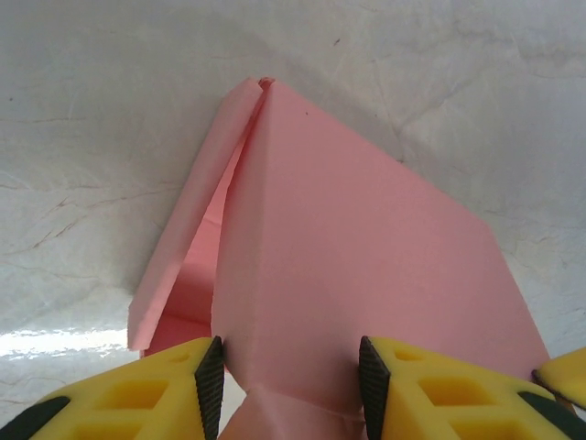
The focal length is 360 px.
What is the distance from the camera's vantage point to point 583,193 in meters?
0.307

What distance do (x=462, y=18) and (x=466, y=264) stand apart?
5.72 inches

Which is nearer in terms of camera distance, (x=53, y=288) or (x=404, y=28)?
(x=53, y=288)

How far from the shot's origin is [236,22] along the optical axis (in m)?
0.153

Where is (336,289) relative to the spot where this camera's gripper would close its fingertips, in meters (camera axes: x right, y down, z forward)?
(0.013, -0.016, 0.008)

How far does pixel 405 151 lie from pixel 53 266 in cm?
18.5

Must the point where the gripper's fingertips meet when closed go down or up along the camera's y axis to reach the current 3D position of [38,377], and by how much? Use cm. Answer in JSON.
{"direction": "down", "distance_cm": 3.0}

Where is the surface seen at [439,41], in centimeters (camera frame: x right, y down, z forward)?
(8.7, -10.2, 20.3)

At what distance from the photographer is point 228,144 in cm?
13.5

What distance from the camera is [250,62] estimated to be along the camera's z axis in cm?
15.9

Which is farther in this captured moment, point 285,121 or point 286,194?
point 285,121

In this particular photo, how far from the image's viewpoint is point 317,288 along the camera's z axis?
9.6 cm

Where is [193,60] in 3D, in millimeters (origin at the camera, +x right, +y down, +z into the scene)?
(-39, -67, 149)

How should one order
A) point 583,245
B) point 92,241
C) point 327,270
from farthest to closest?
point 583,245, point 92,241, point 327,270

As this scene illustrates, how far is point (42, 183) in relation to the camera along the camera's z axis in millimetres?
135

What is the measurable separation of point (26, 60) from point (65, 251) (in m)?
0.071

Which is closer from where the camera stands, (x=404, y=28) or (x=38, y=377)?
(x=38, y=377)

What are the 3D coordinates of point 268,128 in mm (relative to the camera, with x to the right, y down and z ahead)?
(-7, -32, 123)

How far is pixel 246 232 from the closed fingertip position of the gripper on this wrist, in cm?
3.7

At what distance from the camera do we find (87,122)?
0.137 m

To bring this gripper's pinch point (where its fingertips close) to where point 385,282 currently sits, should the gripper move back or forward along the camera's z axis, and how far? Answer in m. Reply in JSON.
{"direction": "forward", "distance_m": 0.024}

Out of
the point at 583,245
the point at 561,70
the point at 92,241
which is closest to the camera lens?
the point at 92,241

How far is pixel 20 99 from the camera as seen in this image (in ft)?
0.416

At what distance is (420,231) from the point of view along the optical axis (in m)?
0.151

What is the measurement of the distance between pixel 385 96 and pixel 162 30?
0.116 meters

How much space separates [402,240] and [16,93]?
15.0 centimetres
